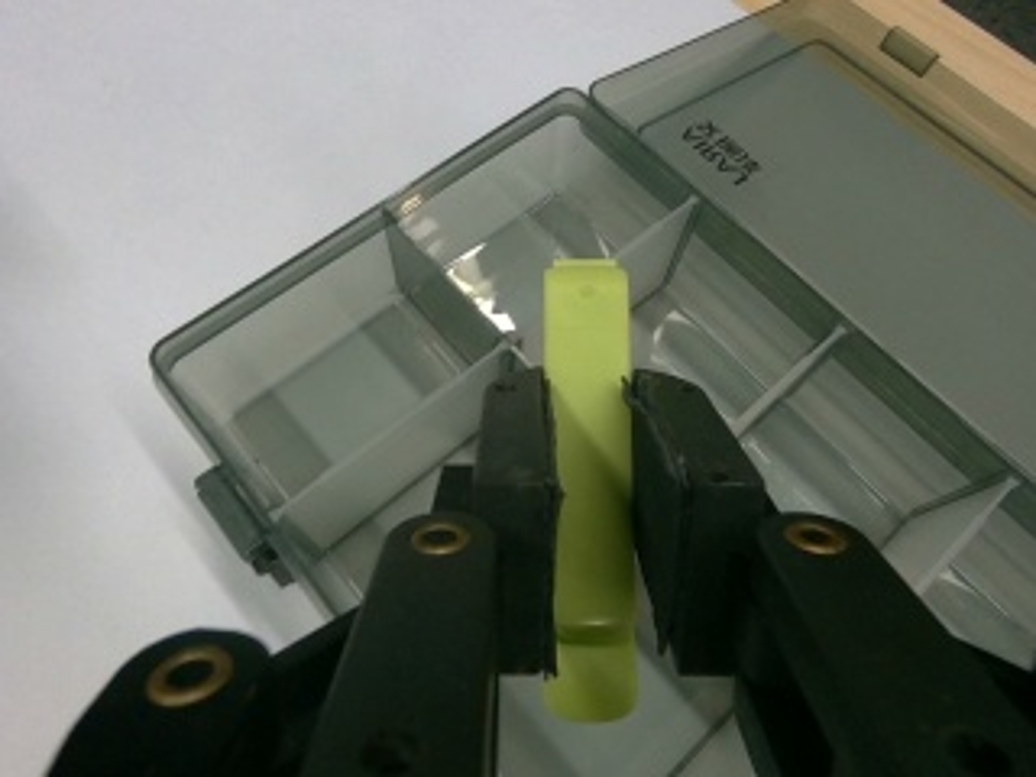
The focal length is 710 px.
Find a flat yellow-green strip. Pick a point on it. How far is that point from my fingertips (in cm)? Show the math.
Where the fingertips would meet: at (585, 428), depth ≈ 11.2 cm
Flat yellow-green strip: at (590, 348), depth ≈ 10.7 cm
Forward = object depth - fingertip depth = 10.7 - 11.2 = -0.5 cm
Right of the fingertips ≈ 0.0 cm
Down from the fingertips ≈ -1.2 cm
Straight-line distance = √(forward² + right² + down²) = √((-0.5)² + 0.0² + (-1.2)²) = 1.3 cm
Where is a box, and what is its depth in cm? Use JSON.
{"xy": [331, 390], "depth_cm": 19.7}
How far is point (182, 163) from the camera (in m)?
0.227
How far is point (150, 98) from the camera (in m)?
0.237
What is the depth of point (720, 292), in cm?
20.0
